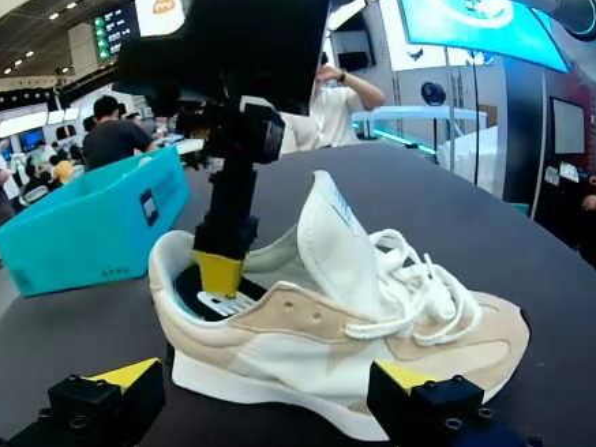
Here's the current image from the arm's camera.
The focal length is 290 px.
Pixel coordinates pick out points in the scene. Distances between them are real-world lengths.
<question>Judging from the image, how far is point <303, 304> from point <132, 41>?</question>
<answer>approx. 16.1 cm</answer>
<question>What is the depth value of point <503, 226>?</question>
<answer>approx. 38.1 cm</answer>
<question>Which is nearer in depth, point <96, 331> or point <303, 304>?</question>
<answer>point <303, 304></answer>
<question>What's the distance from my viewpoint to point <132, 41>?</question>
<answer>approx. 10.9 cm</answer>
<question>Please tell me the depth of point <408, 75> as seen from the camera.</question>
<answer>approx. 394.6 cm</answer>
